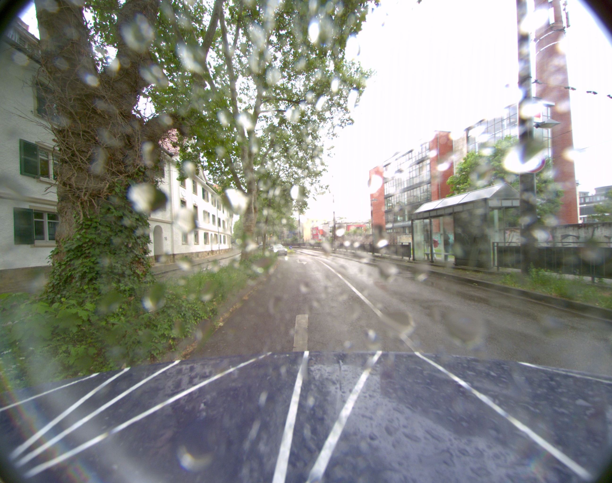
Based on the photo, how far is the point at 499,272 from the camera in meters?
7.79

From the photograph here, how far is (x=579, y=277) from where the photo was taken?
4.49m

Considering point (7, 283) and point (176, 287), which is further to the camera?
point (7, 283)

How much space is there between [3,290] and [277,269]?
11.0 m

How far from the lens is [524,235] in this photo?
14.5 metres

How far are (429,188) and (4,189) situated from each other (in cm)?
4497

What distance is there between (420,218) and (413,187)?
30.6m

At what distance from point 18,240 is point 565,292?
58.9ft

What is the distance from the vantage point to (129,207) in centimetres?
326

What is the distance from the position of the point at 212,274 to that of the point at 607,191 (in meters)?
55.0

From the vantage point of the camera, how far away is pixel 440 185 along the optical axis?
33010 millimetres

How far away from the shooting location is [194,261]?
22894 millimetres

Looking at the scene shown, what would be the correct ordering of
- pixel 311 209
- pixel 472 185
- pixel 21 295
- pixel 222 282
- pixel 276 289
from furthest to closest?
pixel 472 185
pixel 311 209
pixel 21 295
pixel 276 289
pixel 222 282

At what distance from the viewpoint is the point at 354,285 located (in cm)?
792

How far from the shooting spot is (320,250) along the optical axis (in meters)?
34.6

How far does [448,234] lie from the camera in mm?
10586

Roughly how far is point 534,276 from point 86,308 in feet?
29.8

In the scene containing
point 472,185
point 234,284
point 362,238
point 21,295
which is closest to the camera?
point 234,284

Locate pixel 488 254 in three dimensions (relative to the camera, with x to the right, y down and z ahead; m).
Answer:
(6.45, 0.39, 7.64)

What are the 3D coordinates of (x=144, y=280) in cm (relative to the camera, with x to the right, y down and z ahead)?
(-254, 57, 336)

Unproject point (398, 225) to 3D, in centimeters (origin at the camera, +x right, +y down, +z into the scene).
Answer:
(1788, -370, 4206)

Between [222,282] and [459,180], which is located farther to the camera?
[459,180]

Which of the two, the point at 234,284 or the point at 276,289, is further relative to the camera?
the point at 276,289
